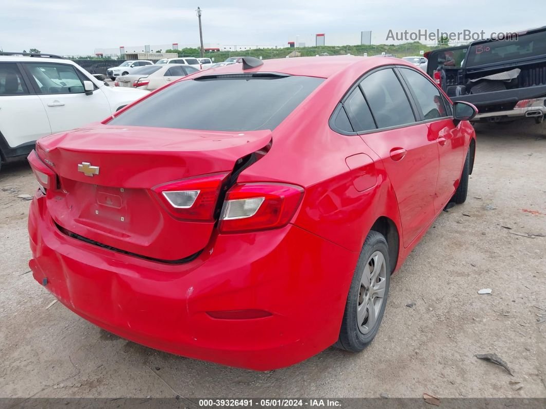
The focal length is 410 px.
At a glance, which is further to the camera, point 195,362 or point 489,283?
point 489,283

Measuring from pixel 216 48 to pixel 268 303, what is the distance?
72.2 metres

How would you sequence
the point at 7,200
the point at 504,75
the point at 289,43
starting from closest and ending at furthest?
1. the point at 7,200
2. the point at 504,75
3. the point at 289,43

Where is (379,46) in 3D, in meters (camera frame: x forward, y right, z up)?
(51.50, 13.40, 19.92)

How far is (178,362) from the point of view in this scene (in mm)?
2287

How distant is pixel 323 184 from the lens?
1757mm

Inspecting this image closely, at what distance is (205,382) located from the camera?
2.15 meters

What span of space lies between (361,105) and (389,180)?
0.47 m

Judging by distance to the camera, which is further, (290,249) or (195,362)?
(195,362)

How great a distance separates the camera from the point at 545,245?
11.5ft

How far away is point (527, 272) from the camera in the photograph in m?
3.09

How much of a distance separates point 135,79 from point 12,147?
9.16m

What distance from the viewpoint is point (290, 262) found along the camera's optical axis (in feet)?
5.30

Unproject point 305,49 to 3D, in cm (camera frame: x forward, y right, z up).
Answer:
(4588, 367, 1739)

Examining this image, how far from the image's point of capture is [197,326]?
1.65 meters

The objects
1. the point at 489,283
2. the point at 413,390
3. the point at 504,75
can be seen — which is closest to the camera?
the point at 413,390

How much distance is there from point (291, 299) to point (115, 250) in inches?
32.9

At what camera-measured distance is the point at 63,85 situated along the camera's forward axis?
22.0ft

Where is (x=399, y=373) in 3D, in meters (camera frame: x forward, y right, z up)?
(2.15, 0.67, -0.89)

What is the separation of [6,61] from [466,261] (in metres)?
6.69

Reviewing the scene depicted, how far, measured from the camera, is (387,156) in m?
2.29

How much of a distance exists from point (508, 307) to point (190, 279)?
2173 mm

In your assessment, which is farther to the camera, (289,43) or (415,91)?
(289,43)
